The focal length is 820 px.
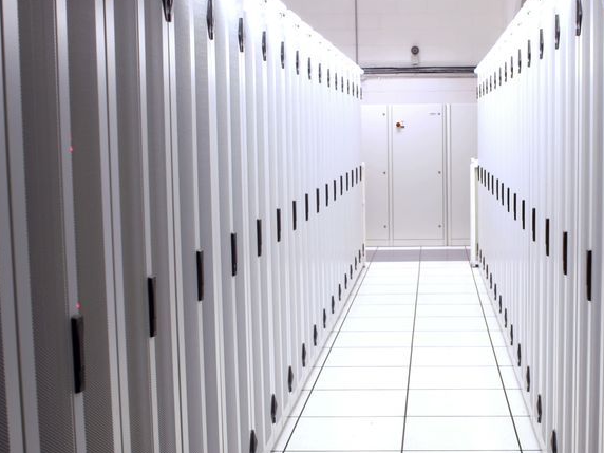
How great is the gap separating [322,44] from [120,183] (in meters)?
4.01

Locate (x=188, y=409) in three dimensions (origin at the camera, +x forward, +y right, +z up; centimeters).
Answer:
(274, -37, -60)

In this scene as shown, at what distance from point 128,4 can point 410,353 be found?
13.6 feet

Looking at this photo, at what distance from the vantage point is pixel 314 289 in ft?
18.5

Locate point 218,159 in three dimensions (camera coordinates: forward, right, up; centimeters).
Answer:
(306, -30, 24)

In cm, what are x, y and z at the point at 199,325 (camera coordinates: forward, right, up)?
(284, -34, -34)

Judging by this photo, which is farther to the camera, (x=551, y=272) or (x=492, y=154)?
(x=492, y=154)

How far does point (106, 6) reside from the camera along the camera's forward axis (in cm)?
204

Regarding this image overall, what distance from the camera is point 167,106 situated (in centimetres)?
250

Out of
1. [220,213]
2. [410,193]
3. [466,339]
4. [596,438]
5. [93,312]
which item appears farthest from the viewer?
[410,193]

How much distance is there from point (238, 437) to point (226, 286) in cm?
63

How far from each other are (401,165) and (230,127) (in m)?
8.31

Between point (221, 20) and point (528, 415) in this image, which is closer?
point (221, 20)

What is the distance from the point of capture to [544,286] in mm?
3752

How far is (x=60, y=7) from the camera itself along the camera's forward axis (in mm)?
1765

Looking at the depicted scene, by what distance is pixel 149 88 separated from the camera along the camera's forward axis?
238cm

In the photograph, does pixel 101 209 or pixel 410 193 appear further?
pixel 410 193

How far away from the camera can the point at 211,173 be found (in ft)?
9.70

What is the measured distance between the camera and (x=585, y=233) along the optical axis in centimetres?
269

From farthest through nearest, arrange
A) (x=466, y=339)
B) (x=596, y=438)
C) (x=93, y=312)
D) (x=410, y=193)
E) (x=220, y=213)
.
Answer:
(x=410, y=193) > (x=466, y=339) > (x=220, y=213) > (x=596, y=438) > (x=93, y=312)

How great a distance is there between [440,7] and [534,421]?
27.3ft

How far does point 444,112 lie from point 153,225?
9.20m

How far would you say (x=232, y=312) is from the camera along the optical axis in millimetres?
3287
